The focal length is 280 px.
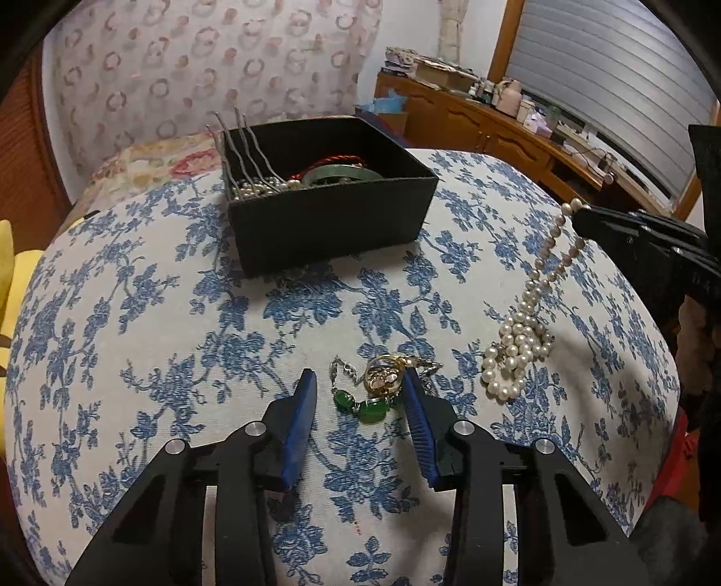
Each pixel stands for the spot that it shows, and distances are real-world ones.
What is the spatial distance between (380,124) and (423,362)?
1405 mm

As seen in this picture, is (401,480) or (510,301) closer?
(401,480)

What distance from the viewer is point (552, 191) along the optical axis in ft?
3.337

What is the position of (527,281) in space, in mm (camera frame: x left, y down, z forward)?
(-139, -21, 201)

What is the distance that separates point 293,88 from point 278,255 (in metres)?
2.053

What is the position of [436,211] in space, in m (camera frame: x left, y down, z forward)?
(-0.070, -0.087, 0.237)

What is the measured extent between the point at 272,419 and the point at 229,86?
6.818ft

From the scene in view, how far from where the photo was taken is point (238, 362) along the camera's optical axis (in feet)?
0.430

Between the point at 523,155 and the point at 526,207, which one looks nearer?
the point at 526,207

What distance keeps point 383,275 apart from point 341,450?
0.362ft

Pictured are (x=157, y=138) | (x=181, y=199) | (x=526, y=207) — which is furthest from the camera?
(x=157, y=138)

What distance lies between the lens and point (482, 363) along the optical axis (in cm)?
15.0

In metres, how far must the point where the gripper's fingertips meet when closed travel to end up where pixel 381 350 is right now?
0.024

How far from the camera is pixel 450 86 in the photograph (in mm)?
1234

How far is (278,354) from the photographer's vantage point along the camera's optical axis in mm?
137

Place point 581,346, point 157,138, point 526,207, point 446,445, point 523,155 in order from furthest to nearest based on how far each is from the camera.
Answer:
1. point 157,138
2. point 523,155
3. point 526,207
4. point 581,346
5. point 446,445

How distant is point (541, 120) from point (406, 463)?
1.645 meters

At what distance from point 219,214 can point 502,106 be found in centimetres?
175.2

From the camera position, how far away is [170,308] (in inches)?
5.57

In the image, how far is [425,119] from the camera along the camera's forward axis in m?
1.473

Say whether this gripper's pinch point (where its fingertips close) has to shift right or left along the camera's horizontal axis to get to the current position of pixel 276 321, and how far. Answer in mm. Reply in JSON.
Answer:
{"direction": "left", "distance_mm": 46}

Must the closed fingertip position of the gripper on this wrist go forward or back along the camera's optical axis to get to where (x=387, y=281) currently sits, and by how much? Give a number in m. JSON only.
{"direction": "forward", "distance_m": 0.046}

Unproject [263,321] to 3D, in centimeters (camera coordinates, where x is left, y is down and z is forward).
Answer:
(5.3, 0.8, 14.7)

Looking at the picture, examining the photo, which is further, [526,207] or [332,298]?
[526,207]

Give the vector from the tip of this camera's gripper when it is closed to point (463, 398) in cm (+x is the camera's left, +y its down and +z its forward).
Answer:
(-5.6, 1.4, 0.6)

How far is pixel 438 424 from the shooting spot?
0.082 metres

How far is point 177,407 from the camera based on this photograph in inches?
4.33
